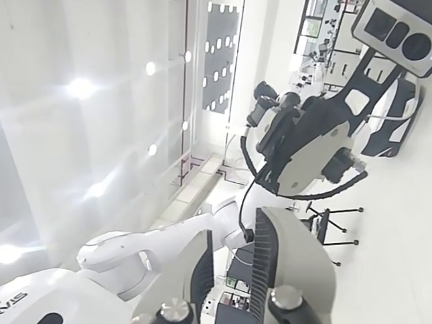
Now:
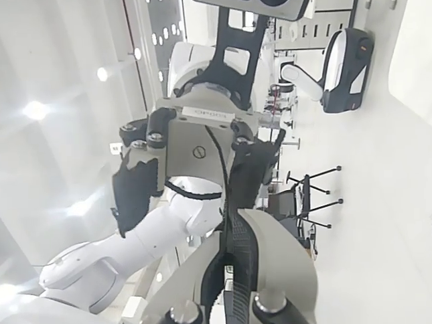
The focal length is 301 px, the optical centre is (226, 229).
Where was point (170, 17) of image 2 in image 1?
[227, 29]
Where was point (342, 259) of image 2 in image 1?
[344, 299]
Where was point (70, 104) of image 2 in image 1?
[113, 90]
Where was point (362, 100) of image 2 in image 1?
[399, 149]
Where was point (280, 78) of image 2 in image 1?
hidden
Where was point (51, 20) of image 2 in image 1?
[117, 9]
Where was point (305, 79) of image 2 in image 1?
hidden
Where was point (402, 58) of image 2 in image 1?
out of view
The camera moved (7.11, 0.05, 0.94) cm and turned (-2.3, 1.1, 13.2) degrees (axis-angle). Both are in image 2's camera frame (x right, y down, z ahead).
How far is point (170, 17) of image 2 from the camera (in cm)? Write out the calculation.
Match in image 1: (227, 29)
Lens distortion: small
Corrected for the turn = (227, 29) rotated by (2.3, -1.1, -13.2) degrees = (173, 17)
Parallax in x = 173 − 170 = 3 px, too small to triangulate
Estimated depth ≈ 631.9 cm
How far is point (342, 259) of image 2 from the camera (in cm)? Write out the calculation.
Match in image 1: (344, 299)
Lens distortion: small
Corrected for the turn = (344, 299) rotated by (2.3, -1.1, -13.2) degrees = (348, 258)
Parallax in x = 348 − 342 = 6 px, too small to triangulate
Estimated depth ≈ 313.9 cm
